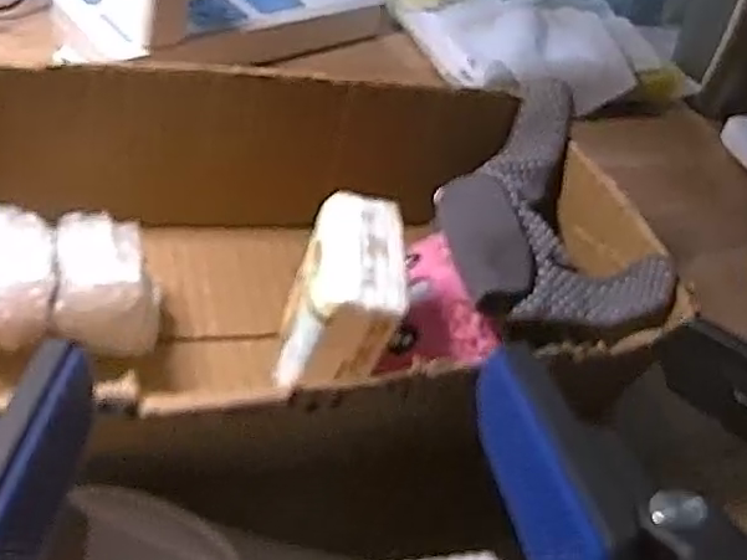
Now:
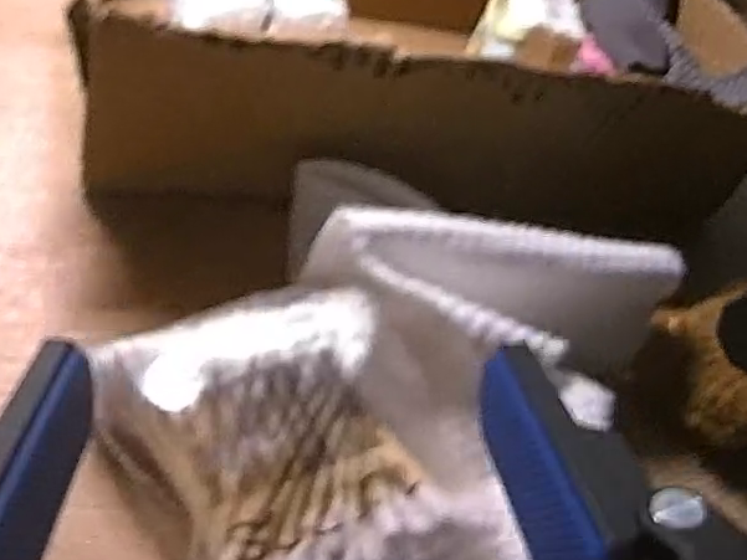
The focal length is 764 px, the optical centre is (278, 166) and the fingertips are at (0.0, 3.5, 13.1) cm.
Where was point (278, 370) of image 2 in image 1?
out of view
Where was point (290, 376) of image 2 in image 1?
out of view
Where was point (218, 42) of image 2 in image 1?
out of view
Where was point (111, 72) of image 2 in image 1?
out of view
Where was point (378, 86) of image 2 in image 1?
[134, 425]
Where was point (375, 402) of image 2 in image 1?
out of view
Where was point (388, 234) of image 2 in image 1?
out of view
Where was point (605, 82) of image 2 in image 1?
[422, 377]
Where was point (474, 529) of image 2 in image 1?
out of view
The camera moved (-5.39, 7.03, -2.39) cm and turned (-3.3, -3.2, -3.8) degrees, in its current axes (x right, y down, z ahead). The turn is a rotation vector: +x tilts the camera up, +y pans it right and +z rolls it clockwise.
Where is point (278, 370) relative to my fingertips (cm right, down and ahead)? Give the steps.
Same point in image 1: out of view, so can't triangulate
Depth by eye ≈ 15.4 cm
Right of the camera = (x - centre x) · depth / focal length = (278 - 278) · 15.4 / 764 = 0.0 cm
Down from the camera = (y - centre y) · depth / focal length = (370 - 166) · 15.4 / 764 = 4.1 cm
From the fingertips = (right, down, depth) - fingertips = (0.0, 4.1, 15.4) - (0.0, 3.5, 13.1) = (0.0, 0.6, 2.3) cm
Would the fingertips close on that exact spot? no
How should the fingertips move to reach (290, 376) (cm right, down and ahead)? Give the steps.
Same point in image 1: out of view, so can't triangulate
Depth by eye ≈ 15.3 cm
Right of the camera = (x - centre x) · depth / focal length = (290 - 278) · 15.3 / 764 = 0.2 cm
Down from the camera = (y - centre y) · depth / focal length = (376 - 166) · 15.3 / 764 = 4.2 cm
From the fingertips = (right, down, depth) - fingertips = (0.2, 4.2, 15.3) - (0.0, 3.5, 13.1) = (0.2, 0.7, 2.2) cm
Would the fingertips close on that exact spot? no
